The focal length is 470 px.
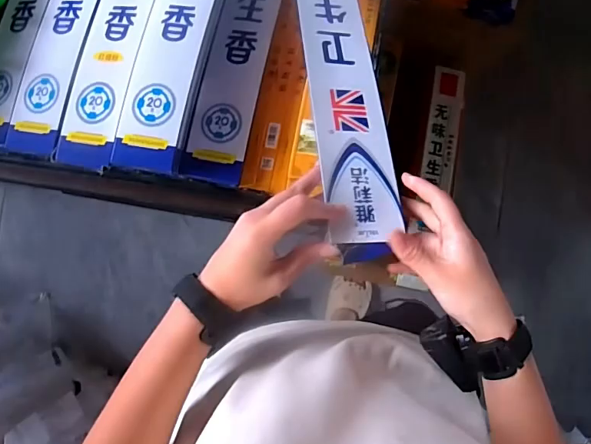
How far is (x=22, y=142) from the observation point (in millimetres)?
484

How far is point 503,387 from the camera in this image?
0.344 metres

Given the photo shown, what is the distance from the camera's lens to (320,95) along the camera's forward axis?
42.9 cm

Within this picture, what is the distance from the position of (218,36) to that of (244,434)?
1.526 feet

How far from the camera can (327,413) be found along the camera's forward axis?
0.294 meters

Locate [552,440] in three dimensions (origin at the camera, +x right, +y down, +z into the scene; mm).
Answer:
(220, 184, 330)

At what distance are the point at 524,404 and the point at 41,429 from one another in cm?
89.9

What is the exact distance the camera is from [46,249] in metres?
1.386

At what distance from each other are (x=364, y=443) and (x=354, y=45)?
1.234 ft

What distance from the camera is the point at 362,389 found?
0.347 meters

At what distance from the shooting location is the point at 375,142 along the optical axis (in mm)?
424

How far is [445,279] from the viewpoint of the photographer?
348mm

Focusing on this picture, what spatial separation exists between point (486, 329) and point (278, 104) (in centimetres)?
37.3

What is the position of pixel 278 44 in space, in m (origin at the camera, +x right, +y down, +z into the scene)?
(-0.023, -0.229, 0.581)

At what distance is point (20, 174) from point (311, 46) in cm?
56.8

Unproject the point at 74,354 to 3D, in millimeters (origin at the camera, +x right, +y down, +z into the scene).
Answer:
(-694, 398, 1317)

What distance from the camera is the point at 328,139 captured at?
414mm

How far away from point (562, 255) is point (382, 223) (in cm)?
134.7
